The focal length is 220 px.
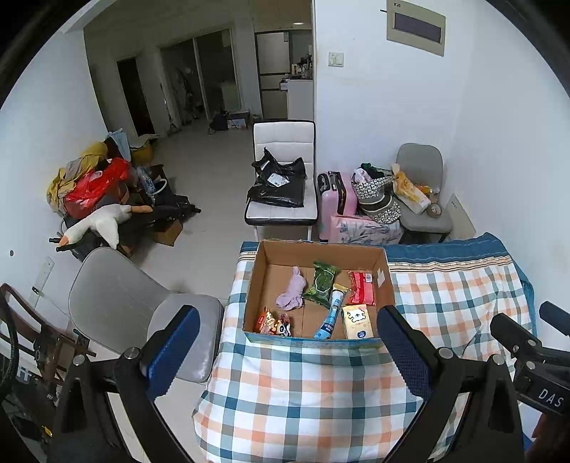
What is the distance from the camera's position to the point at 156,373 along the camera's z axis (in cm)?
6.2

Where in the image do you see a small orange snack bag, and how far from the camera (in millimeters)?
(273,324), 476 millimeters

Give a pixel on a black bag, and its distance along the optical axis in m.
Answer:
(280, 185), 1.323 m

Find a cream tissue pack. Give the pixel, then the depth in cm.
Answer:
[358, 322], 47.3 cm

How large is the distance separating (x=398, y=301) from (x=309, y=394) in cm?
35.2

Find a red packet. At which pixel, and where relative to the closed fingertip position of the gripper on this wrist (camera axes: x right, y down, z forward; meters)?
(363, 292), offset (0.202, 0.097, 0.413)

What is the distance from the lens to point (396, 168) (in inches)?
49.74

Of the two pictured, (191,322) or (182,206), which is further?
(182,206)

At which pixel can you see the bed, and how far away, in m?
[463,303], 0.512 m

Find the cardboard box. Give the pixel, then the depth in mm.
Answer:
(317,251), 584 mm

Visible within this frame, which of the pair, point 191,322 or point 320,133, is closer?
point 191,322

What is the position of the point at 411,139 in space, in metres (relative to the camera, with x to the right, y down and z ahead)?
(0.820, -0.683, 1.165)

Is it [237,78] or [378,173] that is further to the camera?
[237,78]

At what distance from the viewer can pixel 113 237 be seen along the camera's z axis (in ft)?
3.53

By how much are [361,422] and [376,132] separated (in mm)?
1448

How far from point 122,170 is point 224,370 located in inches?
70.00

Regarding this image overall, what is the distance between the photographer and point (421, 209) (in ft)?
3.85

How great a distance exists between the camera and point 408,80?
0.87 meters

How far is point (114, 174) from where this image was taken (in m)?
1.27

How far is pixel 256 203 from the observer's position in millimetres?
1314

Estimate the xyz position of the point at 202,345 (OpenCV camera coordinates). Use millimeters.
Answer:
(-341, 411, 759)

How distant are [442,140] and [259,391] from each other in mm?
1676

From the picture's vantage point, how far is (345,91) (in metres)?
1.02
